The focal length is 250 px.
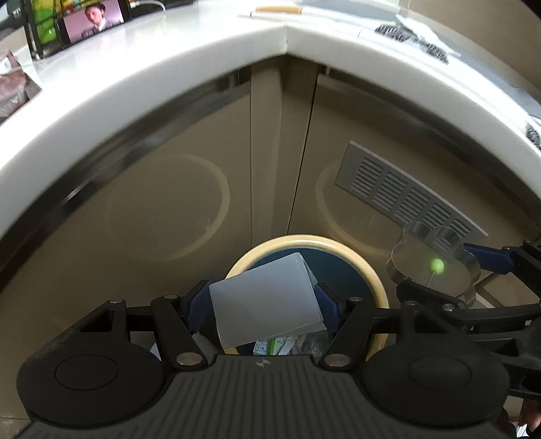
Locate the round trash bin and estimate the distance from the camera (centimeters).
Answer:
(374, 287), 40.8 centimeters

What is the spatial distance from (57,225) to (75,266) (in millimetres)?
52

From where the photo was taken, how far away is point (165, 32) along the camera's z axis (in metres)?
0.211

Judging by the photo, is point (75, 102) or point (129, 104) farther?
point (129, 104)

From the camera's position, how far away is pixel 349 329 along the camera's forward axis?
0.249ft

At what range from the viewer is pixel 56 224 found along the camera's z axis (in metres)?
0.148

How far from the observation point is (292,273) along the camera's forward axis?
13.5 centimetres

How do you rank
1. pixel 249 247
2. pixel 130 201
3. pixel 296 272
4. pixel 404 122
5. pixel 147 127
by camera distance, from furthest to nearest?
pixel 249 247
pixel 404 122
pixel 130 201
pixel 147 127
pixel 296 272

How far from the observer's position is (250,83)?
0.254m

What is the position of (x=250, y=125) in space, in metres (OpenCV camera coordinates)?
(-0.020, -0.128, 0.304)

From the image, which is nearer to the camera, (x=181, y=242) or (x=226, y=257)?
(x=181, y=242)

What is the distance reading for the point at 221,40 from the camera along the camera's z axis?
0.175m

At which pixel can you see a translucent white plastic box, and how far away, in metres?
(265,302), 0.130 metres

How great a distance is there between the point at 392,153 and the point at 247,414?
0.315 metres

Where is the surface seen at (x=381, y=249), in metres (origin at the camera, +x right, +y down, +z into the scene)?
(0.201, 0.041, 0.408)

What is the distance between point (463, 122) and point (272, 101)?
0.778 ft

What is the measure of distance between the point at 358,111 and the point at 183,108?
0.202m

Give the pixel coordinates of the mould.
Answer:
[434, 270]

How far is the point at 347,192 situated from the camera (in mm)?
376

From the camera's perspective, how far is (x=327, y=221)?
1.503 feet
